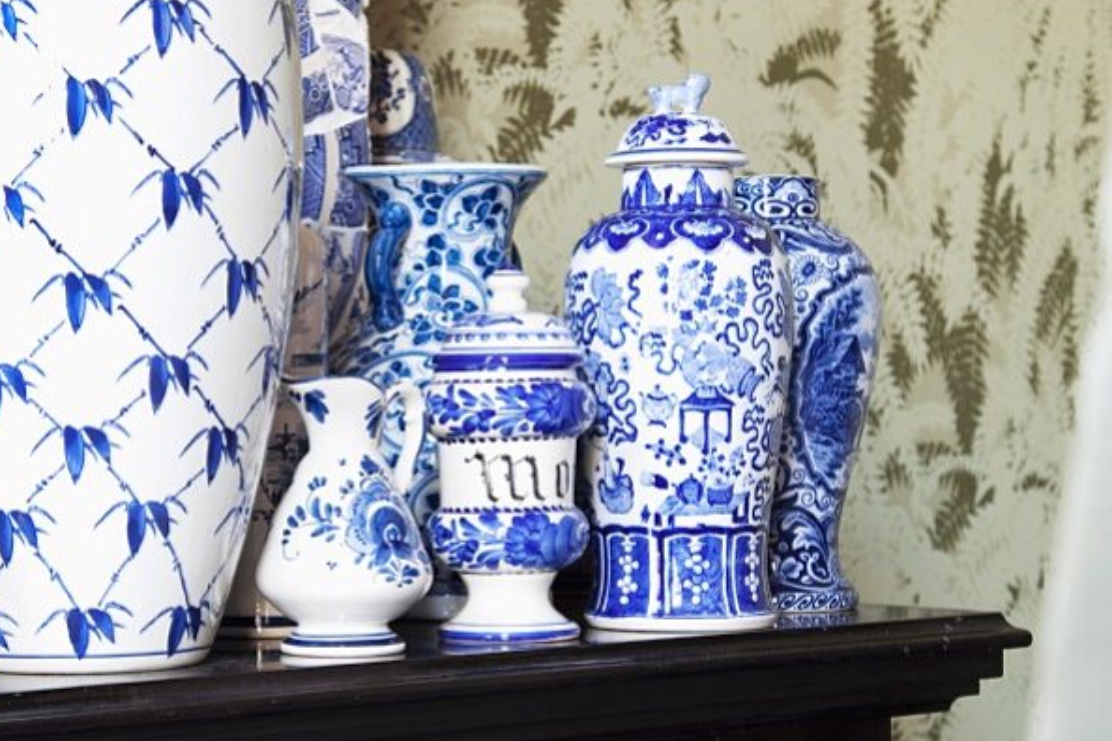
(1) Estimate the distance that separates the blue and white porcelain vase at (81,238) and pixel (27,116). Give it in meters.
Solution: The distance is about 0.060 m.
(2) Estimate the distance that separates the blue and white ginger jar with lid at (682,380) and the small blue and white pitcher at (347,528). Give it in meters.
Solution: The distance is about 0.195 m.
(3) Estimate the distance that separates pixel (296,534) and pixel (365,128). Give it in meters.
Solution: The distance is about 0.363 m.
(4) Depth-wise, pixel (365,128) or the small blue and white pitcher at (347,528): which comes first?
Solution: Pretty sure it's the small blue and white pitcher at (347,528).
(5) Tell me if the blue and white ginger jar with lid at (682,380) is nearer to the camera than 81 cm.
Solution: No
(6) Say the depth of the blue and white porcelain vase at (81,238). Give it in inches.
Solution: Its depth is about 59.1 in.
